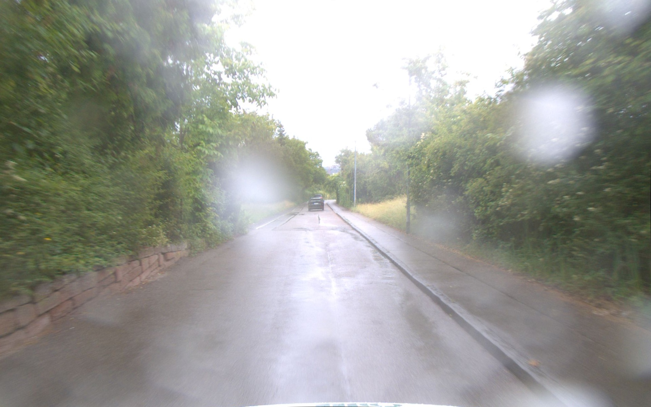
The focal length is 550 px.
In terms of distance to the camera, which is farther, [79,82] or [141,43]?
[79,82]

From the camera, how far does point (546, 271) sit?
8886 millimetres

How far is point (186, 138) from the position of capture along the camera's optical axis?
1798cm

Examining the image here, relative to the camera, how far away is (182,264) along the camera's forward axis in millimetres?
12341

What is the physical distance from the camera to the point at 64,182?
652 centimetres

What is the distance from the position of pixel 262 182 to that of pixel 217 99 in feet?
179

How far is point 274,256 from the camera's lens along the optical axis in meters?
14.3

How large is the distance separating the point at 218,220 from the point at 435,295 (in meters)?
10.8

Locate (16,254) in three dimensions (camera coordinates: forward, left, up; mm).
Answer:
(5467, 3138, -520)

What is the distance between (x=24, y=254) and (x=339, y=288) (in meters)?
5.13

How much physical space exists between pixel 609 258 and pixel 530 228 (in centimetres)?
324

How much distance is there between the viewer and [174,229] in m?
12.1

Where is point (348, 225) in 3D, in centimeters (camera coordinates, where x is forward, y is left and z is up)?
(2980, -95, -131)

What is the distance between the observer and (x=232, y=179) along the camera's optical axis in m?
20.2

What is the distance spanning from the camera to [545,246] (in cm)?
901

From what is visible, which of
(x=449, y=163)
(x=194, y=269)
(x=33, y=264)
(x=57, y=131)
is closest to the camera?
(x=33, y=264)

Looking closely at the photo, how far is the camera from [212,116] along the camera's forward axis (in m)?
15.7

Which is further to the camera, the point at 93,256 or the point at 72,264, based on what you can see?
the point at 93,256

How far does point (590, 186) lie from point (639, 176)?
89cm

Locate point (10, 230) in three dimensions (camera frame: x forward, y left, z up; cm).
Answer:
(542, 318, -28)

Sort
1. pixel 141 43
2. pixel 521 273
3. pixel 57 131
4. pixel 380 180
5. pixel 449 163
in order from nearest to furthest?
pixel 57 131, pixel 141 43, pixel 521 273, pixel 449 163, pixel 380 180

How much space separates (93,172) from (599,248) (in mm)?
6906

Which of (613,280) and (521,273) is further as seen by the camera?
(521,273)
